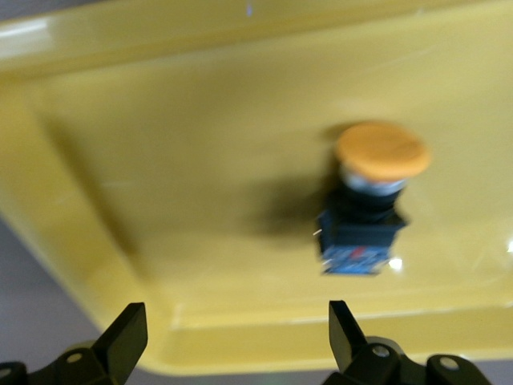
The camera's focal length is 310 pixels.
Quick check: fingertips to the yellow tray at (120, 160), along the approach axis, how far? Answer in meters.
0.01 m along the approach axis.

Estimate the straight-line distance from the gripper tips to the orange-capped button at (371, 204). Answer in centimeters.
It measures 9 cm.

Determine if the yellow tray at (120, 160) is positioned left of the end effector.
yes

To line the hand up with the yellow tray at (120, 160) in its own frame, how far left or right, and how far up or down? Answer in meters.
Move the gripper 0.06 m left and 0.08 m up.

